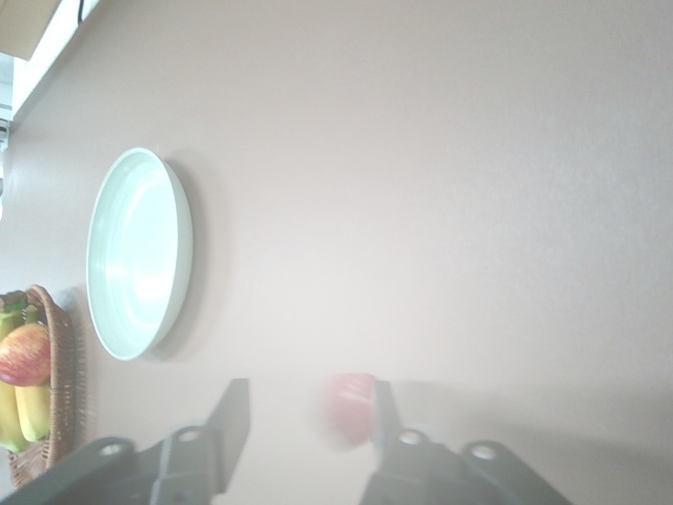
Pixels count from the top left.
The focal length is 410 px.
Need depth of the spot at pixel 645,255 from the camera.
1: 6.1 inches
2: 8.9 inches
1
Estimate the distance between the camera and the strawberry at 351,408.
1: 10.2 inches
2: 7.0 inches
2
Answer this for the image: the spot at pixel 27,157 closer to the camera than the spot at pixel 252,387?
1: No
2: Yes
1
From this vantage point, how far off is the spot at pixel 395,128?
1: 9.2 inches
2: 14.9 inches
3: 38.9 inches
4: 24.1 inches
1
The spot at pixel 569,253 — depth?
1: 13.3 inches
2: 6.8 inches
2
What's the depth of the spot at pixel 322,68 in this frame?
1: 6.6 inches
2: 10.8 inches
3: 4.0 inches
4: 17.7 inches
2
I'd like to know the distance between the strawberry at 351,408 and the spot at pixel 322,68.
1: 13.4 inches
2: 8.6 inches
2
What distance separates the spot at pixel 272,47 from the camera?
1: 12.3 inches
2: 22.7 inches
1
